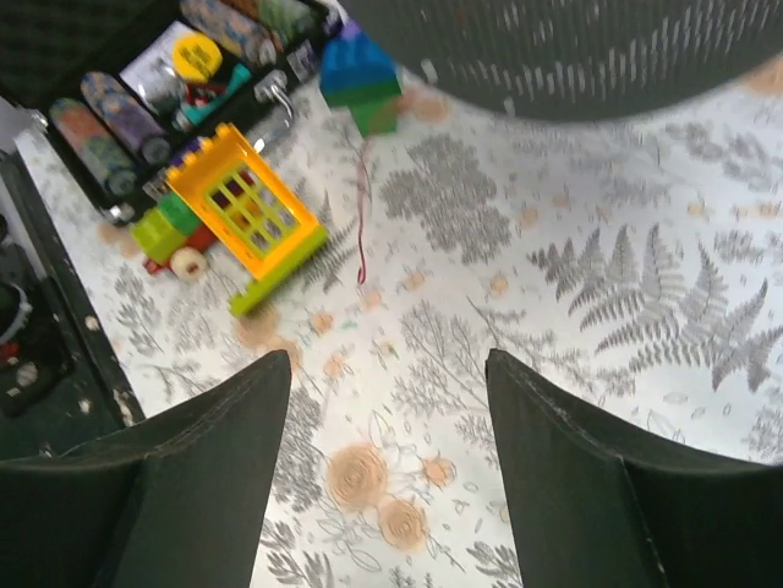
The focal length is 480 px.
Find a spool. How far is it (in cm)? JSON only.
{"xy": [88, 137], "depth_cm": 47.3}
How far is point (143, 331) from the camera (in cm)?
41.4
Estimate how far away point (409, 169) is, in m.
0.405
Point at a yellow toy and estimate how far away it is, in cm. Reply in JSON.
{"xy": [224, 180], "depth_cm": 37.9}
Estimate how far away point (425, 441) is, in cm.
31.2
